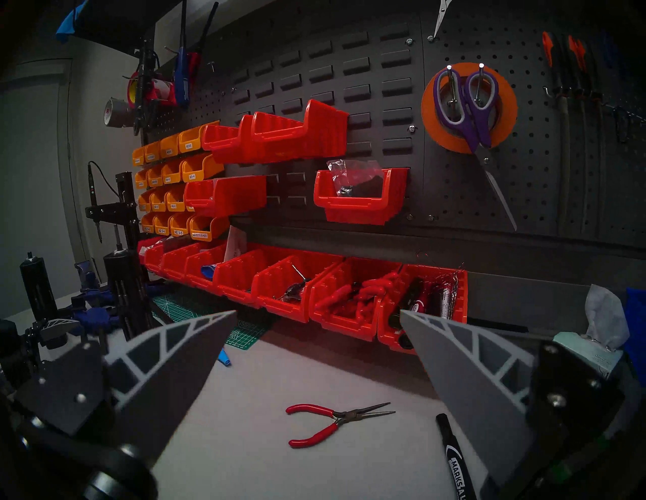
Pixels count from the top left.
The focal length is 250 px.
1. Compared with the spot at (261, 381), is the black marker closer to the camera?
yes
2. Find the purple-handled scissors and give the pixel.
(464, 112)
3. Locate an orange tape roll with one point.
(506, 105)
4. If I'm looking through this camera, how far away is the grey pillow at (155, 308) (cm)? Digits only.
not found
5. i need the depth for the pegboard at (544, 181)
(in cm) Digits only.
31.8
